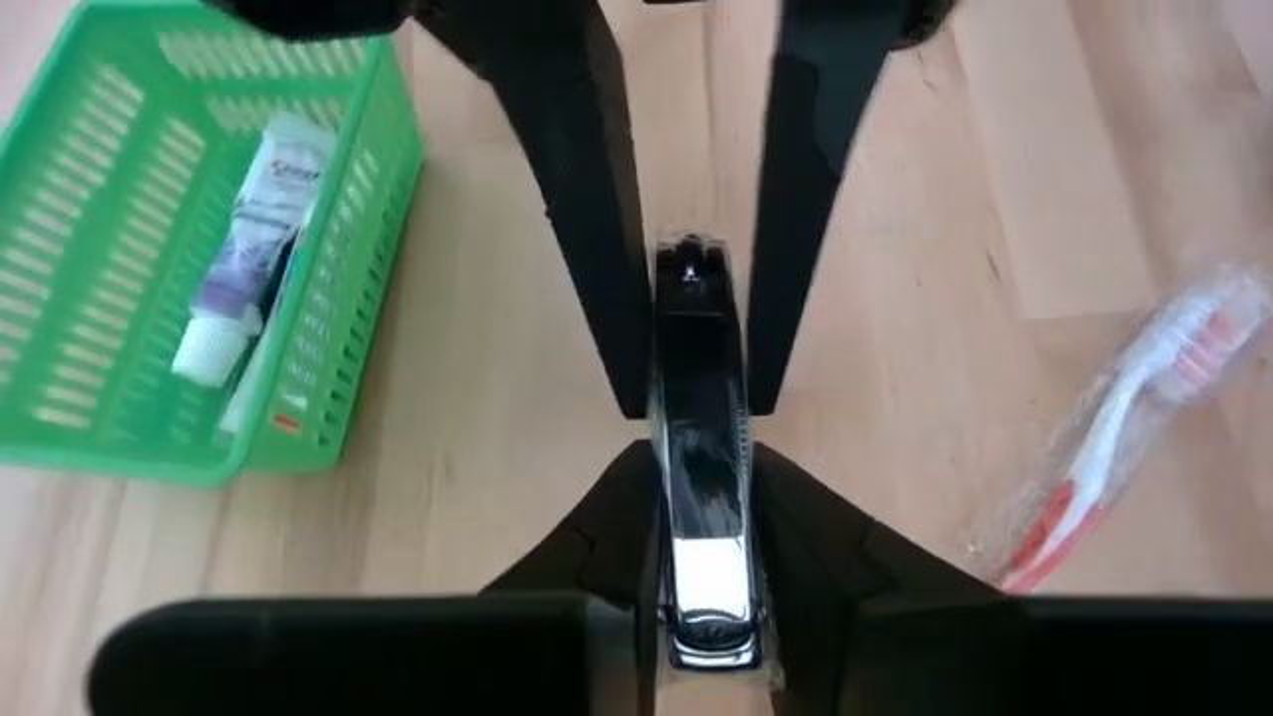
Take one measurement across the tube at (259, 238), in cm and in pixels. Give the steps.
Actual span ≈ 9.8 cm
Edge pixels: (197, 383), (309, 122)
Span in pixels = √((309 - 197)² + (383 - 122)²) = 284 px
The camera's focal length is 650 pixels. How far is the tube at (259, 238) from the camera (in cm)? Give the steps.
Depth = focal length · actual span / span in pixels = 650 · 9.8 / 284 = 22.4 cm
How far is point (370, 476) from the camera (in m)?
0.20
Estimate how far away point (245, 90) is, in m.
0.23
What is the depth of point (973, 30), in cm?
23.8
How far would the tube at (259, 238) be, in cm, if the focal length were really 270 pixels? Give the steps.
Depth = focal length · actual span / span in pixels = 270 · 9.8 / 284 = 9.3 cm
